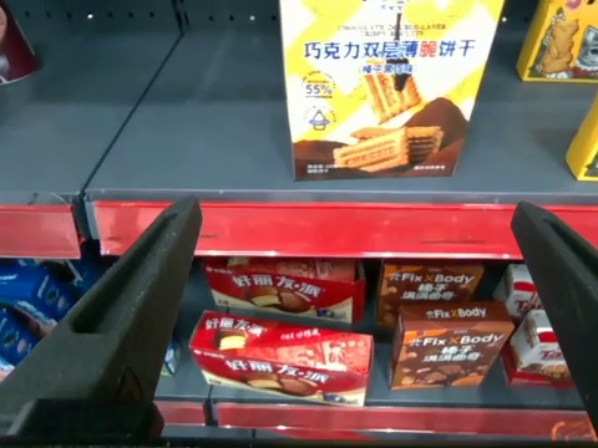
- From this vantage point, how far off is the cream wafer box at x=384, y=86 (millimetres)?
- 243 millimetres
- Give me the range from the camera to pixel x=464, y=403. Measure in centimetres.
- 56.6 centimetres
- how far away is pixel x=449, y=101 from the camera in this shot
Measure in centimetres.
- 24.9 centimetres
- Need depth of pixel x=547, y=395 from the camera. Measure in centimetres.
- 56.2 centimetres
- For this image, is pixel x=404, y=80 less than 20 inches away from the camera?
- Yes
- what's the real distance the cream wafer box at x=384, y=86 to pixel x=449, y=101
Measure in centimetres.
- 4.3 centimetres
